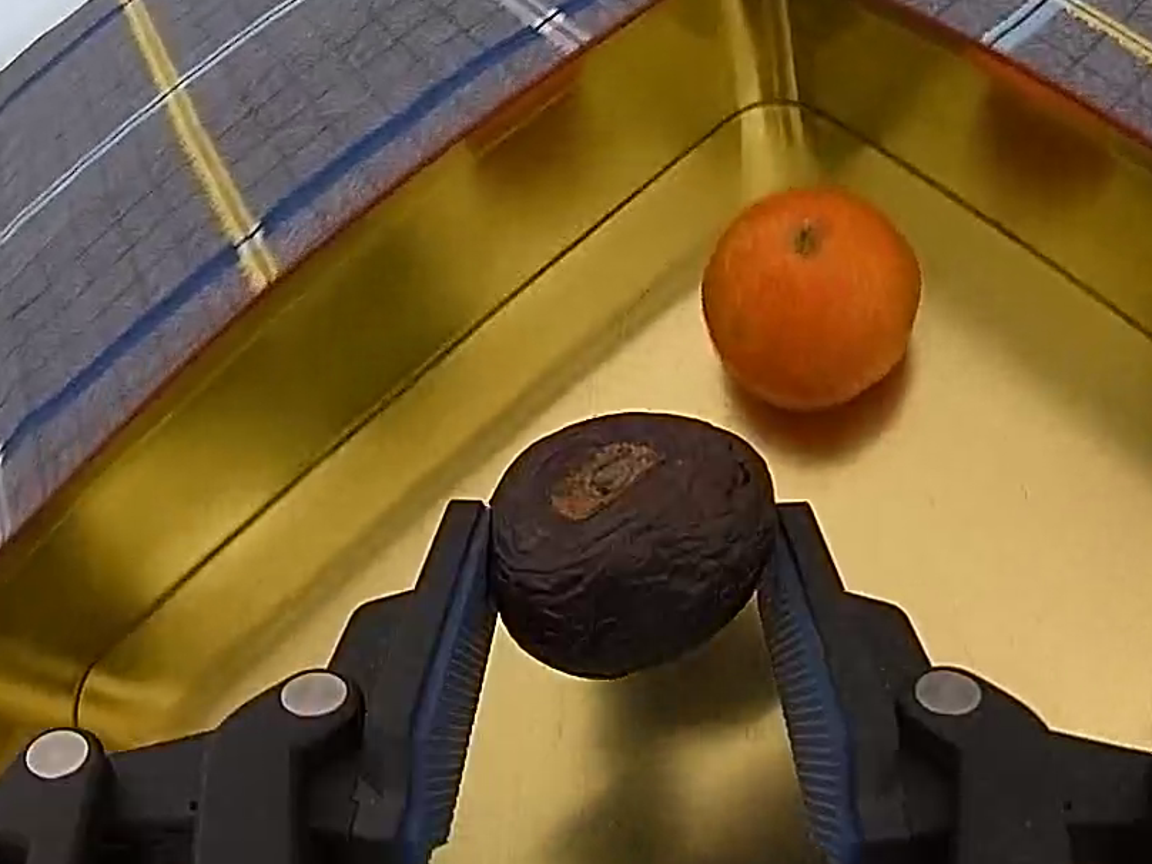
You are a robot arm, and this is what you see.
If we keep only the pixel columns to the left of the orange at pixel 811,300's center, is the dark wrinkled fruit at pixel 629,563's center kept?
1) yes 2) no
Answer: 1
Going left to right through the image, is the dark wrinkled fruit at pixel 629,563 the first of the orange at pixel 811,300 and the dark wrinkled fruit at pixel 629,563 you would count?
1) yes 2) no
Answer: 1
